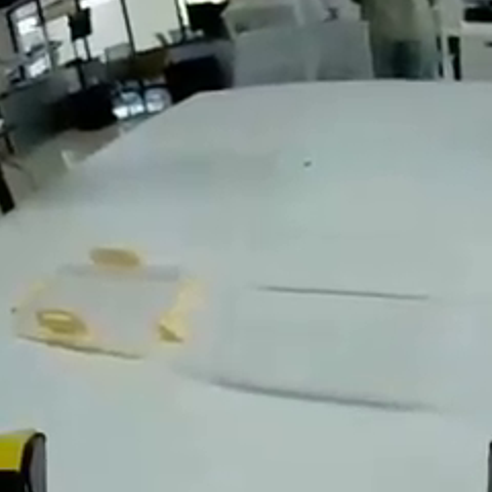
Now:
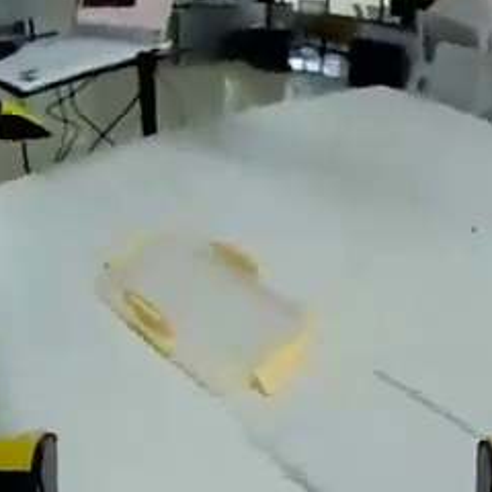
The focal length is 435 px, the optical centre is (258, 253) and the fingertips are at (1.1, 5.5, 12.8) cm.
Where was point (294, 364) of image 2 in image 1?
[193, 310]
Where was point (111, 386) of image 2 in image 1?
[52, 389]
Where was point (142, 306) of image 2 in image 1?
[55, 317]
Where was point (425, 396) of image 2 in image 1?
[315, 287]
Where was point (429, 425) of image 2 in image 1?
[328, 305]
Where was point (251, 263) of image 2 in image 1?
[133, 256]
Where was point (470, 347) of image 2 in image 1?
[340, 241]
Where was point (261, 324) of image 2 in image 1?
[155, 296]
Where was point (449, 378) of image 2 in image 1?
[331, 268]
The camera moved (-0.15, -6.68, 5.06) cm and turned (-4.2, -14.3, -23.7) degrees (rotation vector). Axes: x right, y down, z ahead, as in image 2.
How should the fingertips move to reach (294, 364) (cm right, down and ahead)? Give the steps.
In image 1: (193, 310)
Lens distortion: small
Without the rotation = (193, 310) rotated by (4.2, 14.3, 23.7) degrees = (289, 270)
Shift in y = 270 − 364 = -94 px
Pixels from centre = 270 − 253 = 17 px
Depth = (focal length × move down − pixels from centre × move ahead) / shift = (435 × (-6.68) − 17 × 5.06) / (-94) = (-2905.8 − 86.02) / (-94) = -2991.82 / (-94) = 31.8 cm
Right of the camera ≈ 2.8 cm
Down from the camera ≈ 8.3 cm
From the fingertips = (right, down, depth) − fingertips = (2.8, 8.3, 31.8) − (1.1, 5.5, 12.8) = (1.7, 2.8, 19.0) cm
Between the fingers? no
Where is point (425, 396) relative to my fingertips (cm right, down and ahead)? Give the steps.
In image 1: (315, 287)
Lens distortion: too large to triangulate
Estimated depth ≈ 28.8 cm
Right of the camera ≈ 12.1 cm
Down from the camera ≈ 10.4 cm
From the fingertips = (right, down, depth) − fingertips = (12.1, 10.4, 28.8) − (1.1, 5.5, 12.8) = (11.0, 4.9, 16.0) cm
Between the fingers? no
